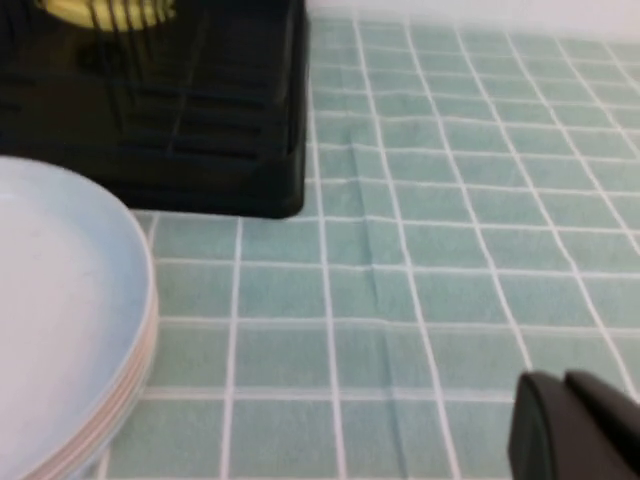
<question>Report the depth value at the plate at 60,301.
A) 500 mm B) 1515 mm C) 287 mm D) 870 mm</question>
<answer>C</answer>
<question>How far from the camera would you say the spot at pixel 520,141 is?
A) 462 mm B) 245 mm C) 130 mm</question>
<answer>A</answer>
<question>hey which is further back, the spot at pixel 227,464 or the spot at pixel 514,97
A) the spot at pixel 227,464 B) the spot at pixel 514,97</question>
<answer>B</answer>
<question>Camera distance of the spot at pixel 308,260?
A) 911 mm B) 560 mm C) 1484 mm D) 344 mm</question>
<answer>D</answer>
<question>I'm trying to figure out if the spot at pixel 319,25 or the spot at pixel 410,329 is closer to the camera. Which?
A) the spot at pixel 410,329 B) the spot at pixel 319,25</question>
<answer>A</answer>
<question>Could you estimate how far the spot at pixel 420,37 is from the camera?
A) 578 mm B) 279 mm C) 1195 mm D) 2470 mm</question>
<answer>A</answer>
